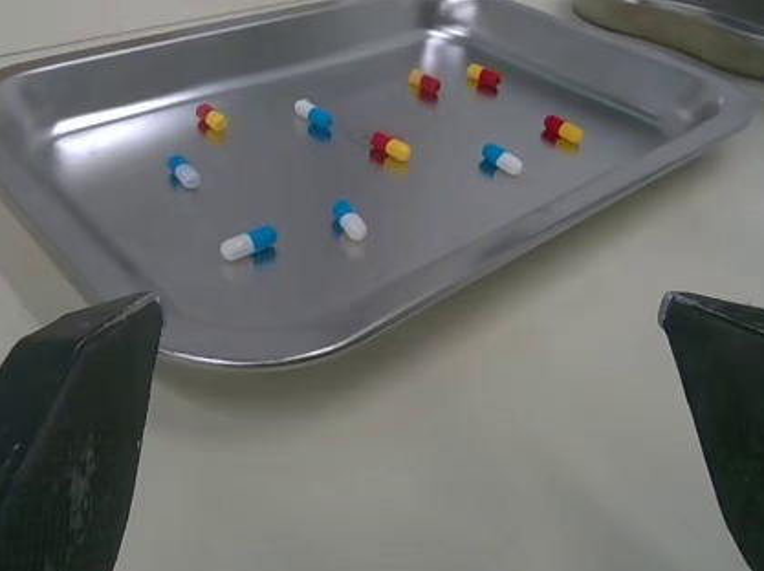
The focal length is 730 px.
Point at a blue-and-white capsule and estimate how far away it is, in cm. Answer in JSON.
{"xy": [253, 242], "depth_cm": 24.8}
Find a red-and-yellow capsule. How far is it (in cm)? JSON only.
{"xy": [206, 110], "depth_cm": 32.3}
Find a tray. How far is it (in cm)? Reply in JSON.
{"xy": [76, 132], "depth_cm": 30.6}
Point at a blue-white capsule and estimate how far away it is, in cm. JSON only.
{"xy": [189, 178], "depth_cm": 27.9}
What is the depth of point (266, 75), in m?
0.371
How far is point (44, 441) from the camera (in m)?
0.063
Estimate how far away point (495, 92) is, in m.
0.380
